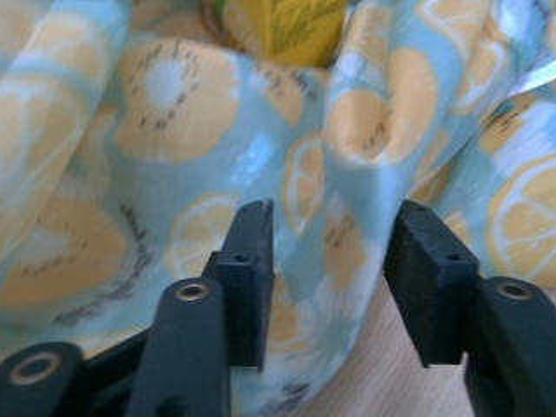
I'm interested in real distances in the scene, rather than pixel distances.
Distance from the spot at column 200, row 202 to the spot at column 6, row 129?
0.065m
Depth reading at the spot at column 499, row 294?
0.066m
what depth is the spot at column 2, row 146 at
0.095m
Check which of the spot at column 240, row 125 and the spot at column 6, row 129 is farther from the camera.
the spot at column 240, row 125
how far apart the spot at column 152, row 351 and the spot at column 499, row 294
0.059m
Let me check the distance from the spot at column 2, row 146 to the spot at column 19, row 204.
0.029m
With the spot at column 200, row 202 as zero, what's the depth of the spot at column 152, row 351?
-0.093m
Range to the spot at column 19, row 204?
0.118m
